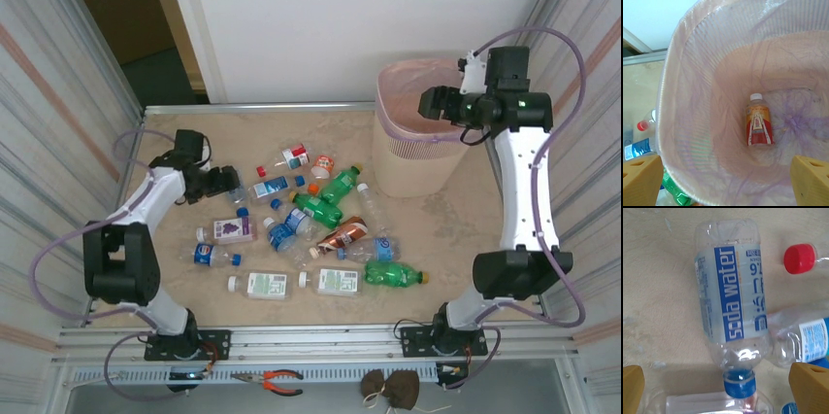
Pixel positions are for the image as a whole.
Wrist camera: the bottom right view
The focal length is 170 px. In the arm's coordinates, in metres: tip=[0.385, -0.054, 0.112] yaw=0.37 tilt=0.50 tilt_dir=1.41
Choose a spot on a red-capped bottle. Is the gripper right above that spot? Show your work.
Red-capped bottle: at (799, 258)
Where the gripper would land: (691, 338)
Error right in the image ≈ 0.105 m
Error up in the image ≈ 0.087 m
Image right, in the arm's axes = (cos(yaw), sin(yaw)) = (cos(0.37), sin(0.37)) = (0.932, 0.362)
Image up, in the arm's axes = (-sin(yaw), cos(yaw)) = (-0.362, 0.932)
Move = error right × image right + error up × image up = 0.105 × (0.932, 0.362) + 0.087 × (-0.362, 0.932) = (0.066, 0.119) m
New position = tip + move = (0.385, -0.054) + (0.066, 0.119) = (0.451, 0.065) m
Length of the move = √(0.066² + 0.119²) = 0.136 m
Lined up (within 0.02 m)? 0.136 ≥ 0.02, so no
